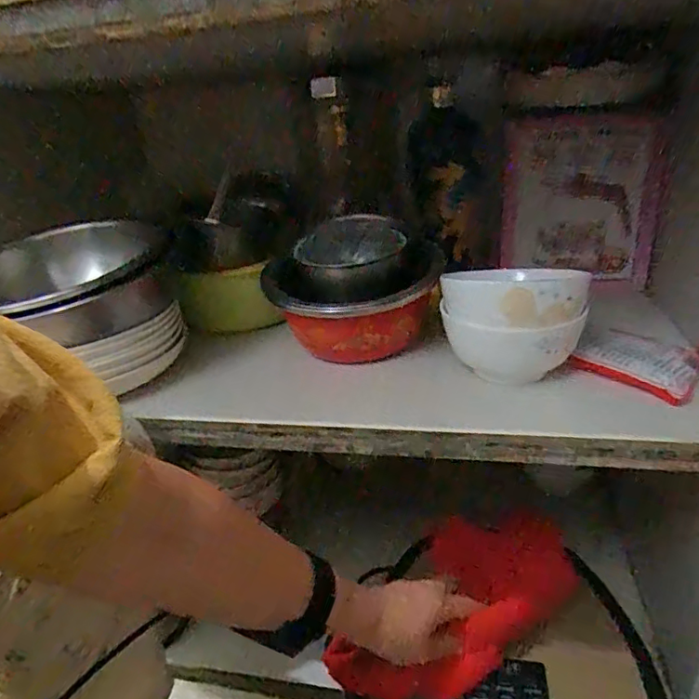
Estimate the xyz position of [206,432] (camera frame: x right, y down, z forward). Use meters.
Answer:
(-0.134, 0.078, 0.496)

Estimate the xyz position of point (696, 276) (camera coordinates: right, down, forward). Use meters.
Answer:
(0.441, -0.093, 0.670)

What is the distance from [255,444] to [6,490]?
0.258m

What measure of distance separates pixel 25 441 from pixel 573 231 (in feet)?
2.166

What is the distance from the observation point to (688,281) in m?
0.680

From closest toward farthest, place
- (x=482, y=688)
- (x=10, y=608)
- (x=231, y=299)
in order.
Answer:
1. (x=10, y=608)
2. (x=482, y=688)
3. (x=231, y=299)

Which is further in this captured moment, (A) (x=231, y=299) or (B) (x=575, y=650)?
(A) (x=231, y=299)

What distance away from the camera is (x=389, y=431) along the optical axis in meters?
0.451

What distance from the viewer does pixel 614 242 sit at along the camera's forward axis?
674mm

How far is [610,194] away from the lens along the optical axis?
2.172 feet

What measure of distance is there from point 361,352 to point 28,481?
34.9cm

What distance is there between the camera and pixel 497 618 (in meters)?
0.522

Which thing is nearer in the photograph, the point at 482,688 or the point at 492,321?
the point at 492,321

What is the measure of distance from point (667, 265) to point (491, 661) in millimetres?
524

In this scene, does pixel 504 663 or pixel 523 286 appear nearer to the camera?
pixel 523 286

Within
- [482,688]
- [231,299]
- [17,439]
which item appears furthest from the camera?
[231,299]

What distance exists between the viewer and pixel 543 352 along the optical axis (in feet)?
1.488

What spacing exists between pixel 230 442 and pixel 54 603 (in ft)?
0.591

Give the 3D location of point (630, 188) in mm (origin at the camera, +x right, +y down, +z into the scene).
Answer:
(346, -198, 650)

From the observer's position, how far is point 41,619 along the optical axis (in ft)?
1.286

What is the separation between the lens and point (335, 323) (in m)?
0.523

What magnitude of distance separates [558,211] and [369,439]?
0.437m

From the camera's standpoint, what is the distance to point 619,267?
69.0 centimetres
